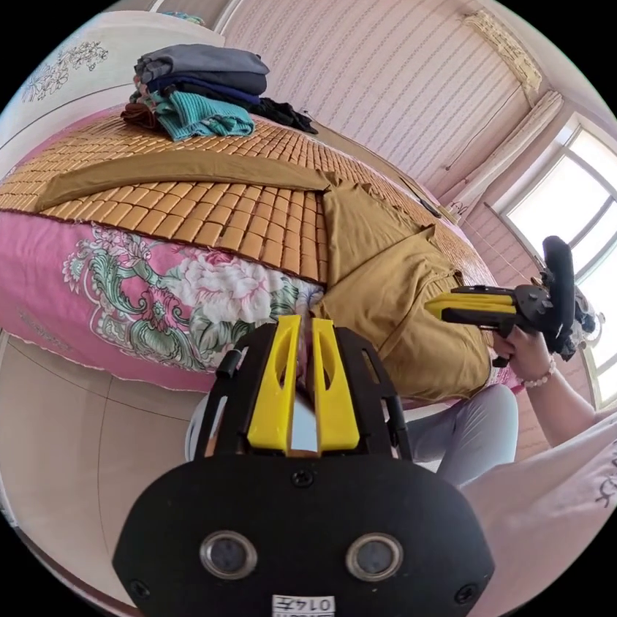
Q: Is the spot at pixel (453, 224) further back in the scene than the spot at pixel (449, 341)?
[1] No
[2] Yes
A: 2
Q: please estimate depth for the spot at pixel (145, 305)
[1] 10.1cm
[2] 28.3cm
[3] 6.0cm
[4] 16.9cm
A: 4
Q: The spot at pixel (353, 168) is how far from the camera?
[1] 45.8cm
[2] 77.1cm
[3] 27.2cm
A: 2
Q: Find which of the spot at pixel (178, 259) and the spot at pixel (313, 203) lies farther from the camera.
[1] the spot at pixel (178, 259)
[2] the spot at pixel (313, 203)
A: 2
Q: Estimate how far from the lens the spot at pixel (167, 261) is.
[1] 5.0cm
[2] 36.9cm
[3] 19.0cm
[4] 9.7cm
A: 3
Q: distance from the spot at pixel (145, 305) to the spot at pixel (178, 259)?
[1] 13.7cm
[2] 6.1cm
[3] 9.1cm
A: 2
